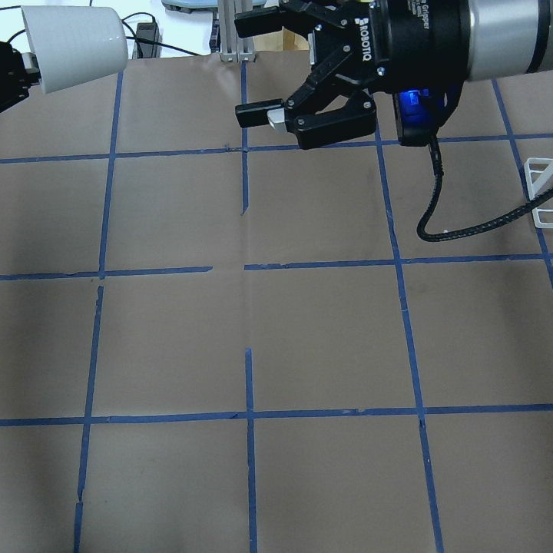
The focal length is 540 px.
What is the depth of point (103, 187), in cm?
96.4
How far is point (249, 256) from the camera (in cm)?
89.3
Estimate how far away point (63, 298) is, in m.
0.879
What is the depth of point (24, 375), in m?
0.829
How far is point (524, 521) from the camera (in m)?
0.714
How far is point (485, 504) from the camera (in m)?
0.721
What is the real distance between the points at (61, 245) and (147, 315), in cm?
20.6
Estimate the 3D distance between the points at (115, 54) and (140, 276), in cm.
44.0
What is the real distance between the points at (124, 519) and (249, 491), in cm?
17.7
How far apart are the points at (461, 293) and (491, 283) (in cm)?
5.4
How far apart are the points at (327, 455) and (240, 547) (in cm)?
16.9
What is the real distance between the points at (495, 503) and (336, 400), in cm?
24.5
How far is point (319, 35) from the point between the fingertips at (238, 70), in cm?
6.9
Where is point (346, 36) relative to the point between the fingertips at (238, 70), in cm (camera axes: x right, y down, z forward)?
8.2, -1.5, -2.9
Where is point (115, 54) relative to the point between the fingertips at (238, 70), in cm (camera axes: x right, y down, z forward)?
-11.5, -4.0, 6.5
